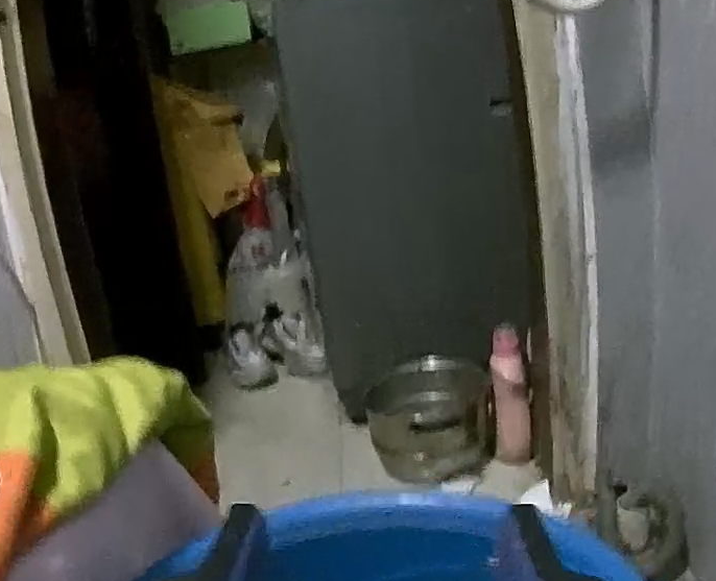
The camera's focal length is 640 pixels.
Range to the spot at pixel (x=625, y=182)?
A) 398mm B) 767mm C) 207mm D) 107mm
B)
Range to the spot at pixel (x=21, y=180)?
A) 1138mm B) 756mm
B)
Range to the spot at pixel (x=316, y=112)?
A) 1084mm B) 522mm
A)
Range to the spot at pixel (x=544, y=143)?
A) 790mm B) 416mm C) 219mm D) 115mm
A)
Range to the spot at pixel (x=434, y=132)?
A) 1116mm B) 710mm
A)
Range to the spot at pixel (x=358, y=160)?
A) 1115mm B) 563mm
A)
